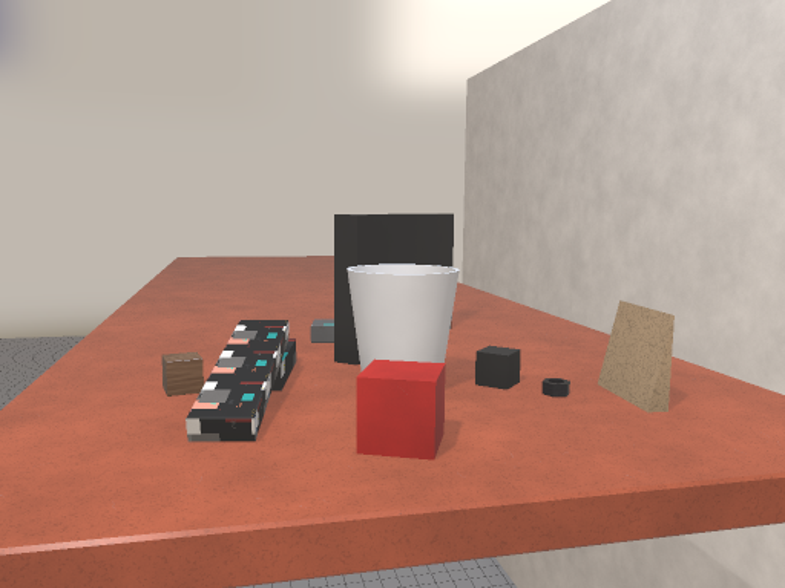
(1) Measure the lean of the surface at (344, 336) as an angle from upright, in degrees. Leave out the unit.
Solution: 0
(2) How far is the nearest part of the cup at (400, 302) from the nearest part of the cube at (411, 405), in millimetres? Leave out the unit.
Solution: 64
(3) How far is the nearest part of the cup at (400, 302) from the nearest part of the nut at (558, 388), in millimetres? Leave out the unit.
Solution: 77
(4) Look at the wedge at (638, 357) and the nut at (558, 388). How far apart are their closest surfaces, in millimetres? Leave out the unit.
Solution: 35
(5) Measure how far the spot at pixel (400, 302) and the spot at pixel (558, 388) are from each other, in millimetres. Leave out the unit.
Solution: 140
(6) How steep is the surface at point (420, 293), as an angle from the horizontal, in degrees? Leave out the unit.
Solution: 82
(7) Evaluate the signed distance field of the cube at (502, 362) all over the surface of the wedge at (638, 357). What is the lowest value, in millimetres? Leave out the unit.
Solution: 63
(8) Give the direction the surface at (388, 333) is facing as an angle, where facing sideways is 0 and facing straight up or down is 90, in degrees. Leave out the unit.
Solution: 8
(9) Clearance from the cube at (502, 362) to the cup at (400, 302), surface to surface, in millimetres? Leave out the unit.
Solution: 26
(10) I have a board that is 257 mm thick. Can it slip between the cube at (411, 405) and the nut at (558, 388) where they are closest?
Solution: no
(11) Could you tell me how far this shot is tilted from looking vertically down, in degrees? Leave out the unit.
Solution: 83
